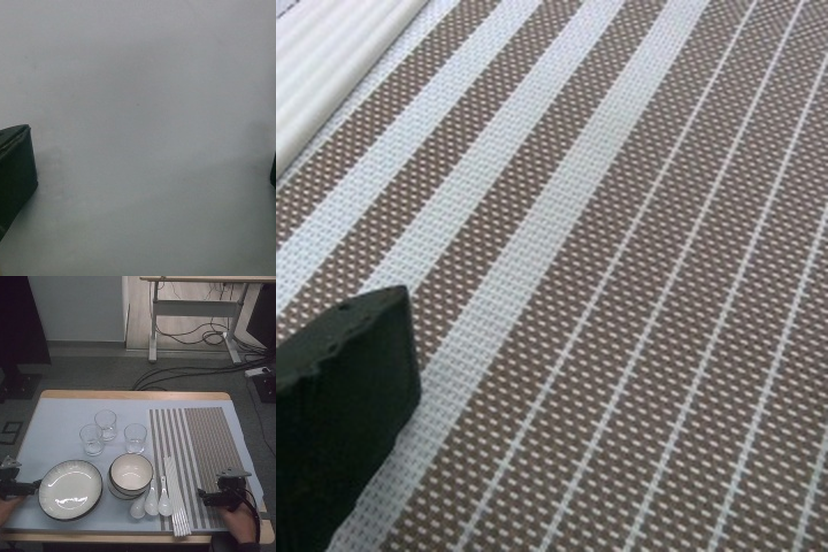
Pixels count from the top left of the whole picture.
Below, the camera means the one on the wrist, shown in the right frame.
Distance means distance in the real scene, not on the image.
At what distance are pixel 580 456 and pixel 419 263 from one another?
5.4 cm

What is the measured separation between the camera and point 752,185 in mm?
112

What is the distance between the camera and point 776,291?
99 millimetres

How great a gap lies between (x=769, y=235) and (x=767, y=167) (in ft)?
0.064

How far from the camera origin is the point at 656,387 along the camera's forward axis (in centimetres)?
9.4

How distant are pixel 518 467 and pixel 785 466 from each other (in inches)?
1.87

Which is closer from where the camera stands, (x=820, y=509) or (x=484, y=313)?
(x=820, y=509)

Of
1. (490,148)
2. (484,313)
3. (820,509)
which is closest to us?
(820,509)

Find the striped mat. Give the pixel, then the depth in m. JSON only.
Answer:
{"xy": [727, 230], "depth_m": 0.107}

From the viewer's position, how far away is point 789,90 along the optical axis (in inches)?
4.87

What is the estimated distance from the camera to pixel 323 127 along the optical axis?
0.134 meters

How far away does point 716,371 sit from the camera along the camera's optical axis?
0.307 feet

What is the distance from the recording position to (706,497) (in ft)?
0.275

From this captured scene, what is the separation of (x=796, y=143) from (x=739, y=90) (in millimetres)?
22

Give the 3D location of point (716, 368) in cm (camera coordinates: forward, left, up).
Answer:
(9.4, -3.2, -1.8)

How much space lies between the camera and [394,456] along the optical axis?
0.309 ft

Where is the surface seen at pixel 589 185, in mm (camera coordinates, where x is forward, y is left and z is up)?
(117, -9, 21)

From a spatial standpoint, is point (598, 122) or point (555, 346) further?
point (598, 122)
